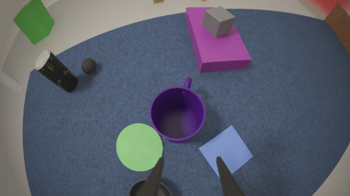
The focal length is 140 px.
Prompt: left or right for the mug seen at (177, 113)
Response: left

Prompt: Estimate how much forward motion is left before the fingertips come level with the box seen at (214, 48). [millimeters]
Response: 243 mm

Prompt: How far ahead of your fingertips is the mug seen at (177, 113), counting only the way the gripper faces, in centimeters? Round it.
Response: 18 cm

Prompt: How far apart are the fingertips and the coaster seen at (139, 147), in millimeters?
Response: 189 mm

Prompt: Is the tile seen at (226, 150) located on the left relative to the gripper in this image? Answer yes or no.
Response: no

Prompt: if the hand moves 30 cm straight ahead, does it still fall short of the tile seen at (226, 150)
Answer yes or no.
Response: no

